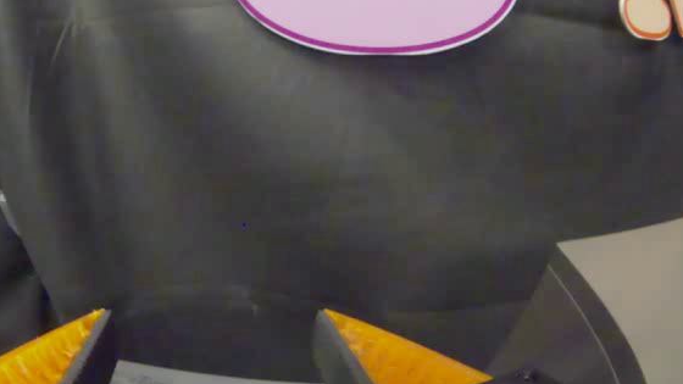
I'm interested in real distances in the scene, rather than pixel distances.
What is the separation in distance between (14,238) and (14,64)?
18.6 cm

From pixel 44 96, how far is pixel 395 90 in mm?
271

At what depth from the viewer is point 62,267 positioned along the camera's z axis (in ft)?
0.991

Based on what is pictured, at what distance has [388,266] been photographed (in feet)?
1.072

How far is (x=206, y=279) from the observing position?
328 mm

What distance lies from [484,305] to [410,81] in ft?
0.764

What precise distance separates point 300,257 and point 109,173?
17.6cm

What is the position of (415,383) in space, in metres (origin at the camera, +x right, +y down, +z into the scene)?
(0.025, 0.060, 0.099)

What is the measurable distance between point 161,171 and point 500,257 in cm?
29.5

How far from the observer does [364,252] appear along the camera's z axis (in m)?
0.322

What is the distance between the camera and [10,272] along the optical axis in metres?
0.282

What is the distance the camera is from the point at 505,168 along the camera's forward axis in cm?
29.3

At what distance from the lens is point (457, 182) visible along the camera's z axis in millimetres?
298

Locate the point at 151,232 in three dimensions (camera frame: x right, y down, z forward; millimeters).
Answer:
(-156, 42, 307)

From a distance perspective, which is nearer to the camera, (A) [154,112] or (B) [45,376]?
(B) [45,376]

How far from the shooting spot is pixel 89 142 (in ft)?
0.882

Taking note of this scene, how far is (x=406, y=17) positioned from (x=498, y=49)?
0.228 ft

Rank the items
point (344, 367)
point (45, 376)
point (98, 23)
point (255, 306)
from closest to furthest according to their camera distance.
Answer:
point (45, 376)
point (344, 367)
point (98, 23)
point (255, 306)

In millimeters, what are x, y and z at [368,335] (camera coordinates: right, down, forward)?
(12, 55, 128)

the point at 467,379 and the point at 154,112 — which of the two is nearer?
the point at 467,379

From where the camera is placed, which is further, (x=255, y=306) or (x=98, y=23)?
(x=255, y=306)

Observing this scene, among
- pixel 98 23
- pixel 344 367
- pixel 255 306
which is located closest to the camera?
pixel 344 367

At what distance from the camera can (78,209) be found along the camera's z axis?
29.0 cm
